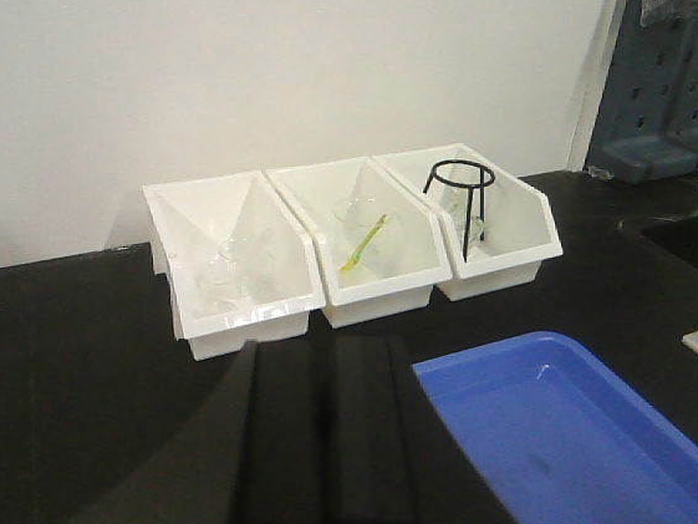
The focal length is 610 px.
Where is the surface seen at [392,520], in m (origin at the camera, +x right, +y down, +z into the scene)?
(0.005, 0.030, 0.073)

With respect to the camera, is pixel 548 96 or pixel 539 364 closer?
pixel 539 364

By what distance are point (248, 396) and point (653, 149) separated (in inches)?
45.29

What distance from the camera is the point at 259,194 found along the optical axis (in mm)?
772

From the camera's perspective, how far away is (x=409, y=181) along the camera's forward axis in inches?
31.28

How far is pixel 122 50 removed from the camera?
698 mm

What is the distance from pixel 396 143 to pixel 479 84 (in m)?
0.159

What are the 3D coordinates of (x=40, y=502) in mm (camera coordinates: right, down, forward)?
(-253, 196, 510)

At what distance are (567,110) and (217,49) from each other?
2.024 ft

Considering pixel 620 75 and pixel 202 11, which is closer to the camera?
pixel 202 11

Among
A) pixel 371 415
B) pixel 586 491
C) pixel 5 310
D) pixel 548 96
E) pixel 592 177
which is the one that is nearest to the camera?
pixel 371 415

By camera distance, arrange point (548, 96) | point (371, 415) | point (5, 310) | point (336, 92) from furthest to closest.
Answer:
point (548, 96) > point (336, 92) > point (5, 310) > point (371, 415)

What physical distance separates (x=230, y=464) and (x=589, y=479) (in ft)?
1.825

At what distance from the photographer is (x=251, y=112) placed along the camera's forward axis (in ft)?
2.649

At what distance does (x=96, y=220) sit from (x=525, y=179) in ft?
2.300

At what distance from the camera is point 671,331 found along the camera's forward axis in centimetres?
74.8

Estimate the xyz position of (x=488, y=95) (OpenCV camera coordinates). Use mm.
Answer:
(217, -261, 964)

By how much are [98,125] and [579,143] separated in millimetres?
795

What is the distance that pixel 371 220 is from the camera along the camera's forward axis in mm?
810

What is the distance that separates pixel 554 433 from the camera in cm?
60.4

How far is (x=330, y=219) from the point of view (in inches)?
33.29

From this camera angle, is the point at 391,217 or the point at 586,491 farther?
the point at 391,217

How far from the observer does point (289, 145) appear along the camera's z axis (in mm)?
858
